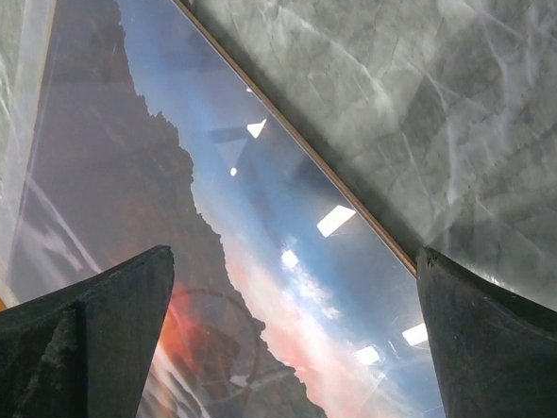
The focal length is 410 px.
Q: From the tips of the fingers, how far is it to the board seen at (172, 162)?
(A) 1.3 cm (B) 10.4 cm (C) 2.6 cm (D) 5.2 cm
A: (B)
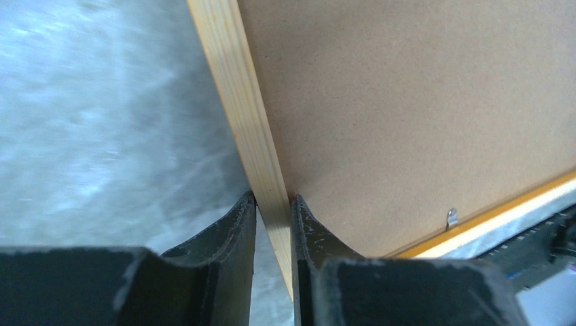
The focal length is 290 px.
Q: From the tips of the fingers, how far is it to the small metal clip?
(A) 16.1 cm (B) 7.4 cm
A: (A)
